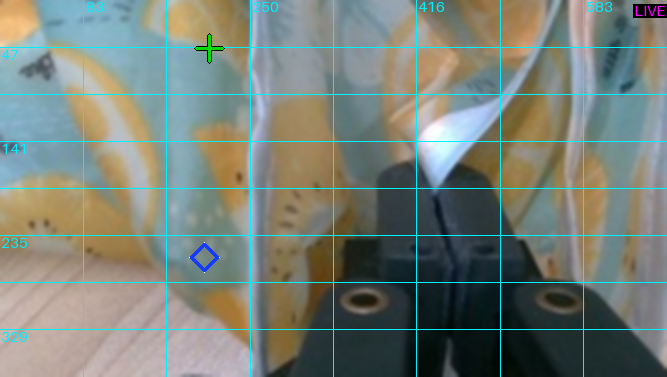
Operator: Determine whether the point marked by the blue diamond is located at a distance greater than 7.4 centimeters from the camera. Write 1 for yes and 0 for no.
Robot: 1
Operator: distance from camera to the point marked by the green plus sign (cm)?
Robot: roughly 12.1 centimeters
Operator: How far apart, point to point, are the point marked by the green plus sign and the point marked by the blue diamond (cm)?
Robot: roughly 4.3 centimeters
